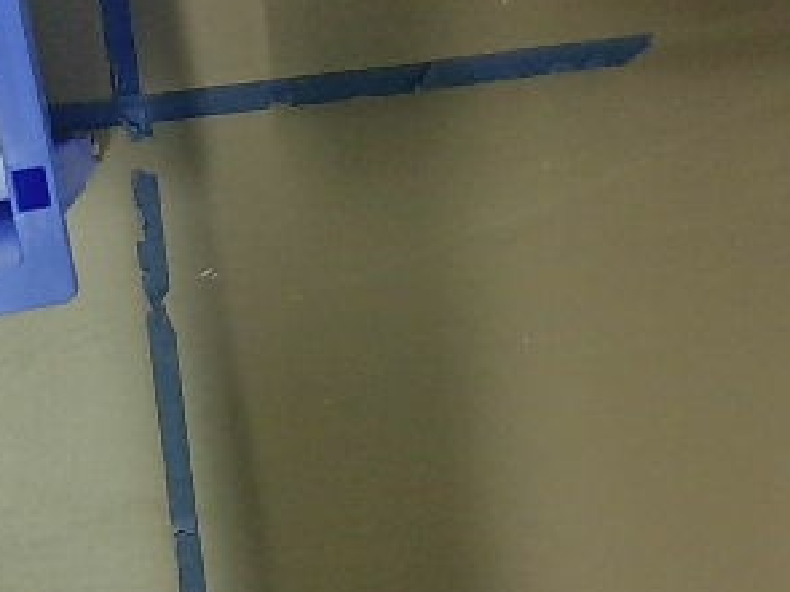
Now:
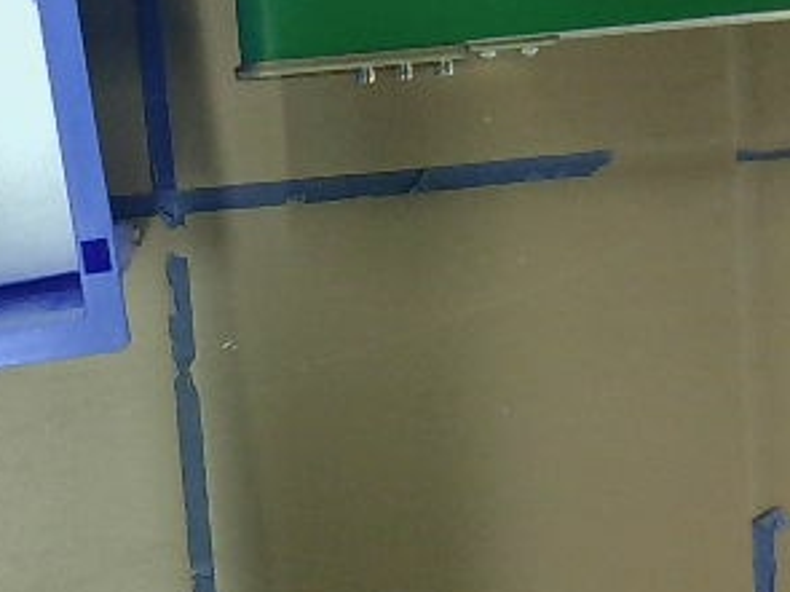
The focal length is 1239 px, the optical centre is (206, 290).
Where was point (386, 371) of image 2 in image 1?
[389, 298]
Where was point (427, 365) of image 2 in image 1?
[436, 291]
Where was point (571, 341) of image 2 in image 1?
[602, 258]
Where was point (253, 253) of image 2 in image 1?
[232, 167]
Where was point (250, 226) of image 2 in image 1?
[228, 135]
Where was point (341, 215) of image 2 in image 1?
[334, 120]
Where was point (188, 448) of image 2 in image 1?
[165, 392]
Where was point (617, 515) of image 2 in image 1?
[653, 453]
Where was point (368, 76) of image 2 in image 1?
out of view
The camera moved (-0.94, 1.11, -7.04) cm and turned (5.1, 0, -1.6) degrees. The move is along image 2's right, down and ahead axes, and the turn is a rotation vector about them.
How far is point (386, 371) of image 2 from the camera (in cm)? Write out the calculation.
Match in image 1: (389, 298)
Lens distortion: small
Corrected for the turn = (389, 298) rotated by (-5.1, 0, 1.6) degrees = (388, 414)
Parallax in y = 414 − 371 = 43 px
Pixels from centre = 414 − 290 = 124 px
Depth = (focal length × move down − pixels from centre × move ahead) / parallax = (1239 × 1.11 − 124 × (-7.04)) / 43 = (1375.29 − (-872.96)) / 43 = 2248.25 / 43 = 52.3 cm
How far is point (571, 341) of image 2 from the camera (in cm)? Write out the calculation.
Match in image 1: (602, 258)
Lens distortion: small
Corrected for the turn = (602, 258) rotated by (-5.1, 0, 1.6) degrees = (602, 379)
Parallax in y = 379 − 341 = 38 px
Pixels from centre = 379 − 290 = 89 px
Depth = (focal length × move down − pixels from centre × move ahead) / parallax = (1239 × 1.11 − 89 × (-7.04)) / 38 = (1375.29 − (-626.56)) / 38 = 2001.85 / 38 = 52.7 cm
